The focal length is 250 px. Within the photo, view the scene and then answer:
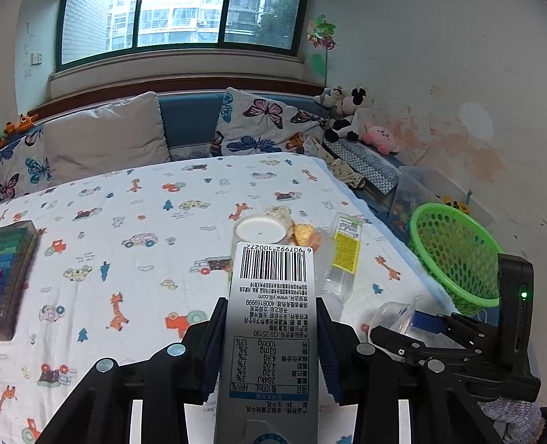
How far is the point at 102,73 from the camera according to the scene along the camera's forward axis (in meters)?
1.180

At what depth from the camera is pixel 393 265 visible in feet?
1.138

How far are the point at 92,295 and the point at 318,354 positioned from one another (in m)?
0.278

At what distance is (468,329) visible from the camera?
16.6 centimetres

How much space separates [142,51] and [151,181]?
1664 millimetres

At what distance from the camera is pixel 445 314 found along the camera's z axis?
10.90 inches

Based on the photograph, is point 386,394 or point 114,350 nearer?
point 386,394

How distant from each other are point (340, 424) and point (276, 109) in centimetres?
126.0

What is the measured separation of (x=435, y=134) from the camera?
956mm

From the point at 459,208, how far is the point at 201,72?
5.930 feet

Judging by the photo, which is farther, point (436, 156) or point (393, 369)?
point (436, 156)

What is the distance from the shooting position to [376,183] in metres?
1.087

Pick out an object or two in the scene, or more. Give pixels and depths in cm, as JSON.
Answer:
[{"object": "counter", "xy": [110, 251], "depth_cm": 28.7}, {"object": "grey milk carton", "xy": [269, 354], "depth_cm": 9.0}]

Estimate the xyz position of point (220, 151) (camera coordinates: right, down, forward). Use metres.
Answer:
(-0.250, -0.339, 1.123)

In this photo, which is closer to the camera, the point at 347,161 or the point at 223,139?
the point at 223,139

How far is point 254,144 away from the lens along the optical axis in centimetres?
114.5

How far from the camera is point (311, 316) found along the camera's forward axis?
102 mm

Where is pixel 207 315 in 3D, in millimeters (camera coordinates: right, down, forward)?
(-71, 99, 242)
